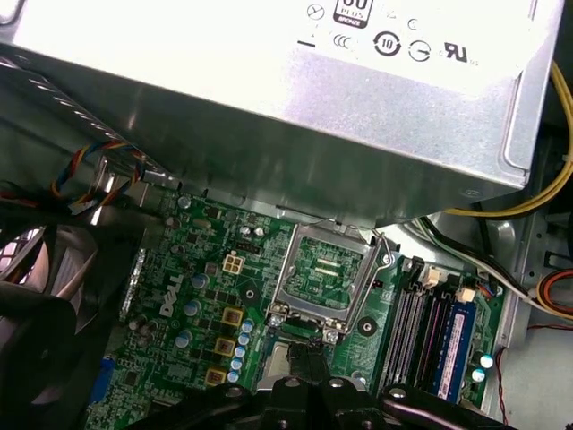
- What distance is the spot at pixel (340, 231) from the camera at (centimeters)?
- 21.8 centimetres.
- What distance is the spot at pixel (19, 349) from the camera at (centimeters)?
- 10.7 centimetres.
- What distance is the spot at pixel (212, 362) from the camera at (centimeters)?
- 21.3 centimetres.
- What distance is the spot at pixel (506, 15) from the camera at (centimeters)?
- 8.9 centimetres.
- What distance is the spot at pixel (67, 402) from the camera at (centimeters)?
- 15.0 centimetres.
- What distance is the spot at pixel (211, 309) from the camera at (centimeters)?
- 21.7 centimetres.
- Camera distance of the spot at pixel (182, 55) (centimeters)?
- 8.5 centimetres.
